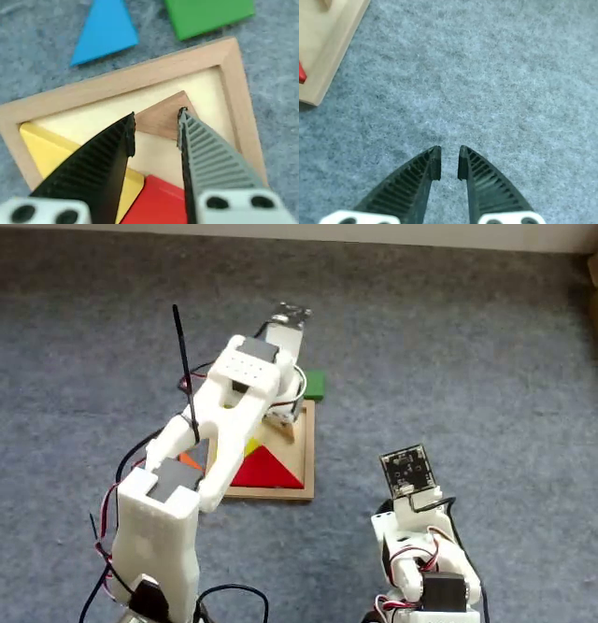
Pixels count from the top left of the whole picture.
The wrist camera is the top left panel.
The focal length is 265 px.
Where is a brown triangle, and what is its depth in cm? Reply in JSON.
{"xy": [165, 122], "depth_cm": 13.2}
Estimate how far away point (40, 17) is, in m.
0.124
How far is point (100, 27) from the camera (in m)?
0.116
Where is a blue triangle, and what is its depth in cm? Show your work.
Pixel: (105, 22)
Edge pixels: (87, 16), (137, 34)
Apparent span = √((137 − 87)² + (34 − 16)²) = 53 px
Real span ≈ 2.3 cm
Depth = focal length × real span / apparent span = 265 × 2.3 / 53 = 11.5 cm
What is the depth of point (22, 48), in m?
0.128
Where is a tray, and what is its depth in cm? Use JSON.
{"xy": [114, 81], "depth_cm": 12.3}
